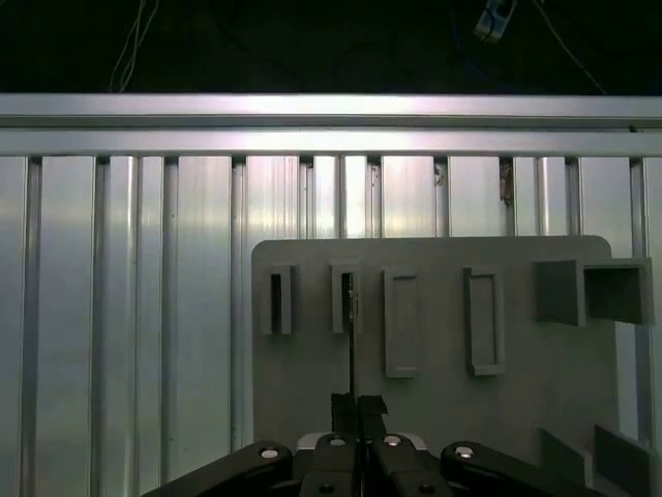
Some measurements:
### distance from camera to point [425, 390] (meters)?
Roughly 0.228 meters from the viewpoint.

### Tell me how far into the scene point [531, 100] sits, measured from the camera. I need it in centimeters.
24.4 centimeters, roughly.

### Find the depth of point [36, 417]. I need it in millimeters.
Approximately 231 millimeters.

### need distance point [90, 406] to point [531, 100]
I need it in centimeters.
Around 31.4 centimeters.

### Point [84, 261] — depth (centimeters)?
23.6 centimeters, roughly.

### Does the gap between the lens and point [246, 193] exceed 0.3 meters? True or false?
false

